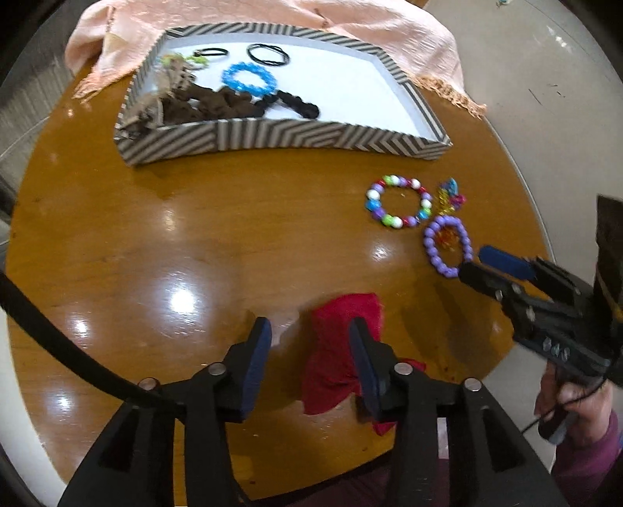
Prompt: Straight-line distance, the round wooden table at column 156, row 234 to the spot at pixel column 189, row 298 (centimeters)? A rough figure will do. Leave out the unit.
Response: 5

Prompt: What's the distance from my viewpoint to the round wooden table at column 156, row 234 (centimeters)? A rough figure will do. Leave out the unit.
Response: 14

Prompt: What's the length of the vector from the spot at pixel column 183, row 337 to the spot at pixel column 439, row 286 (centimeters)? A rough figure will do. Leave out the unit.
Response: 22

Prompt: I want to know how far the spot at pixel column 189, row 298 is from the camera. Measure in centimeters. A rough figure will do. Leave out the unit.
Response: 14

